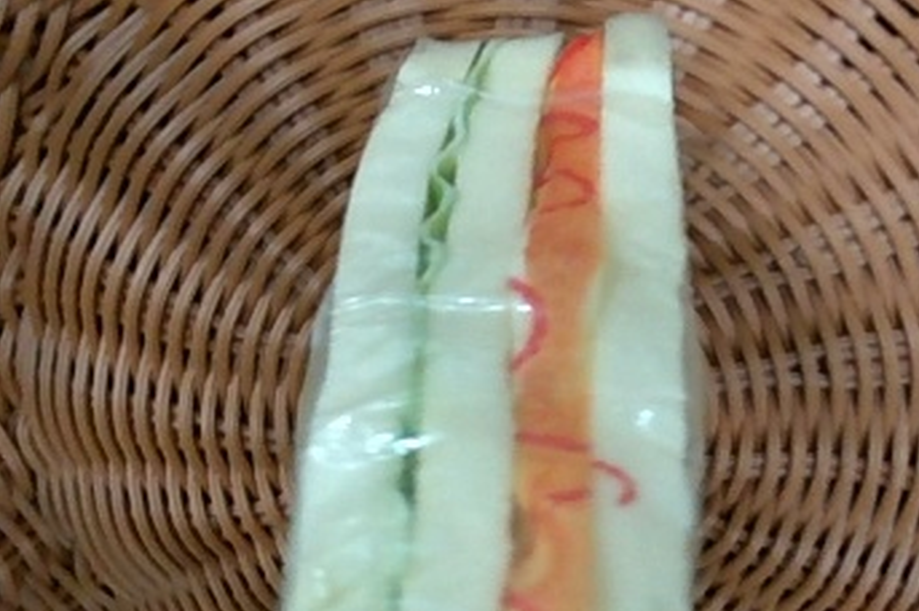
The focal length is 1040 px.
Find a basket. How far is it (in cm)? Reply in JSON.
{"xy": [57, 223], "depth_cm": 20.9}
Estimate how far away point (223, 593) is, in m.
0.23
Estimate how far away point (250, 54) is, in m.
0.20
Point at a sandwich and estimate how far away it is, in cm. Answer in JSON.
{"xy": [499, 491], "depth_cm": 12.5}
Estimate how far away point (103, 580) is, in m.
0.23
